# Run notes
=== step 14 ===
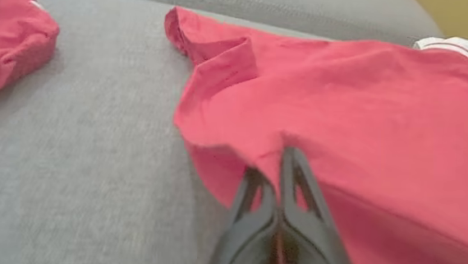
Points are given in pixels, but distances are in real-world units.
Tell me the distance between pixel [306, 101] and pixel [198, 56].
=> Approximately 0.086 metres.
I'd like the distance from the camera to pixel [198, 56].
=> Approximately 0.291 metres.
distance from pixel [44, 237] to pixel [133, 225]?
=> Approximately 0.037 metres.
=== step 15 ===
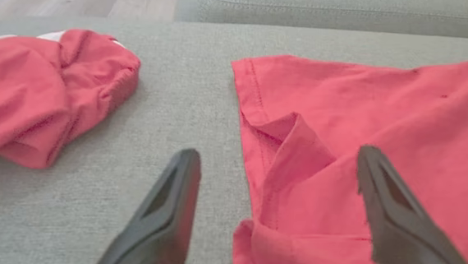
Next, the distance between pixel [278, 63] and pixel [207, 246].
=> Approximately 0.159 metres.
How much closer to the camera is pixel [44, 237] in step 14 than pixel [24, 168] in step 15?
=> 0.069 metres.
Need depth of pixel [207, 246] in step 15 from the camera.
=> Approximately 0.209 metres.
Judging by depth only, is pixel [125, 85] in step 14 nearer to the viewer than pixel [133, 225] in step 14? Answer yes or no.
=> No.
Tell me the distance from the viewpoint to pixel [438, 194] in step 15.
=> Approximately 0.229 metres.
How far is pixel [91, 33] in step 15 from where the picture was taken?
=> Approximately 0.309 metres.
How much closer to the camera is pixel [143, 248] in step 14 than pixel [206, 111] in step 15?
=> 0.108 metres.
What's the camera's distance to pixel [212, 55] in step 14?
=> Approximately 0.287 metres.
